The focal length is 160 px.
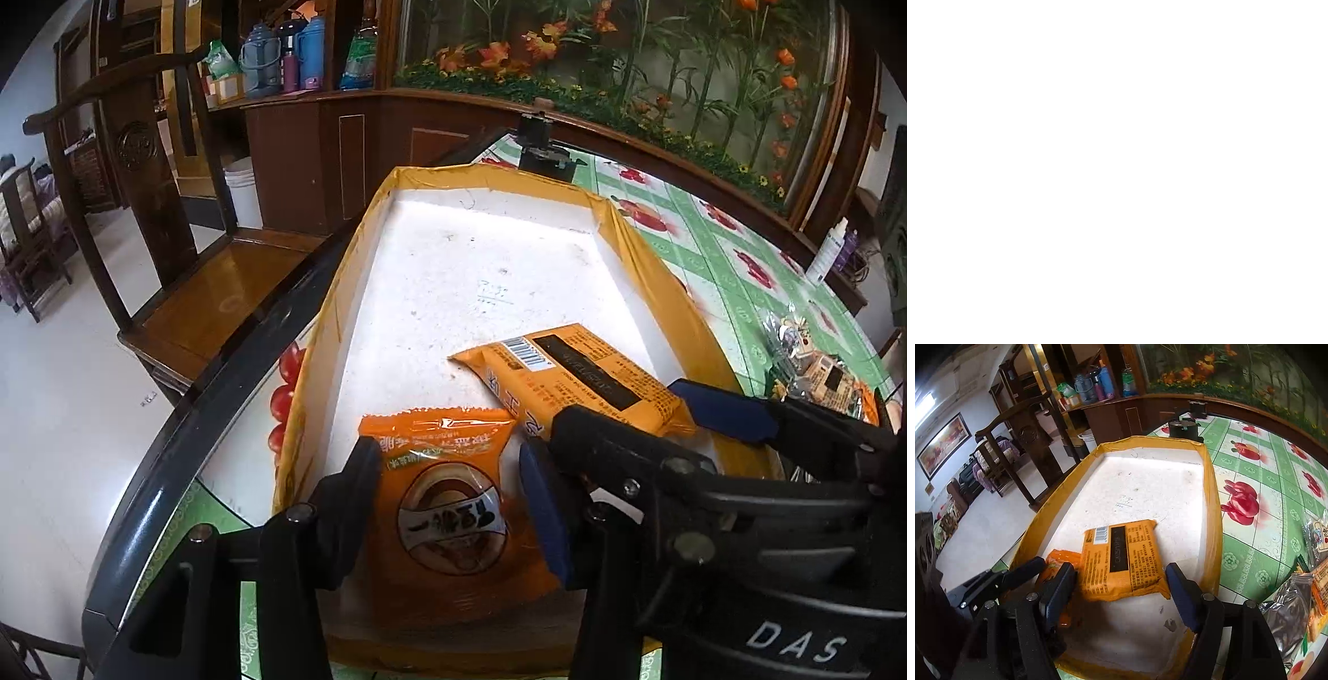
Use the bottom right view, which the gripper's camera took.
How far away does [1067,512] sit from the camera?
224 millimetres

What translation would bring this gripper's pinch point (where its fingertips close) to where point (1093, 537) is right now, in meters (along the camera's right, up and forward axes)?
(-0.027, 0.021, 0.027)

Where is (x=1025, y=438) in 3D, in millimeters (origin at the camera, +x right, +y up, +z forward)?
(-476, 425, 620)

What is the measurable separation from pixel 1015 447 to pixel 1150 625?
3670mm

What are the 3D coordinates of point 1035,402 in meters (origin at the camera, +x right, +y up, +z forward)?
(-0.436, 0.626, 0.559)

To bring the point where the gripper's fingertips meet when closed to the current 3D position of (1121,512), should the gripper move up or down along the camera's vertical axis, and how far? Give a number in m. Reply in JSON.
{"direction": "up", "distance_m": 0.050}

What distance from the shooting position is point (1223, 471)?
0.216m

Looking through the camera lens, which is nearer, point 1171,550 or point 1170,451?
point 1171,550

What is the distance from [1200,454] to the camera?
20.5cm

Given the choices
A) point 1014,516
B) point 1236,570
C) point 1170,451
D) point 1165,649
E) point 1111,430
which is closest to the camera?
point 1165,649

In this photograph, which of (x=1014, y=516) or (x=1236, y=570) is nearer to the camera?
(x=1236, y=570)

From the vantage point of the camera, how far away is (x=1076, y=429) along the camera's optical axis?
174.0 centimetres

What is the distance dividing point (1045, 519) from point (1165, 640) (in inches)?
7.58

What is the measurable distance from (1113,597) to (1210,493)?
5.55 inches

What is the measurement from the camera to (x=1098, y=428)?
1.414m

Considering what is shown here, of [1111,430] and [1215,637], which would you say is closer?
[1215,637]

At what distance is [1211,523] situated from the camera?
0.423 ft

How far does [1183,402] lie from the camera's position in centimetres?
87.0

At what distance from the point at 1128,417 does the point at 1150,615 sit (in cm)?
146.8

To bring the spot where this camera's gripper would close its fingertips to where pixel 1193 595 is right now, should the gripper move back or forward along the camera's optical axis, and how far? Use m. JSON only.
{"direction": "back", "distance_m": 0.056}

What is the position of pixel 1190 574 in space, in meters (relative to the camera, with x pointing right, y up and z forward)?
(0.069, -0.050, 0.137)

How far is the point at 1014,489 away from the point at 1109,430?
1.848 meters

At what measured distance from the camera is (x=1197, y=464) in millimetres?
222

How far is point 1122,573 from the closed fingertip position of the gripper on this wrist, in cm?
1.5

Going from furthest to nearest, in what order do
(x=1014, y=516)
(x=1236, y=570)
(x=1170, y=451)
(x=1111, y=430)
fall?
(x=1014, y=516) → (x=1111, y=430) → (x=1170, y=451) → (x=1236, y=570)

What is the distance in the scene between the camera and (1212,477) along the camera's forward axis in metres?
0.153

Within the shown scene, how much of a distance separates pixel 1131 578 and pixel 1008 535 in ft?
6.005
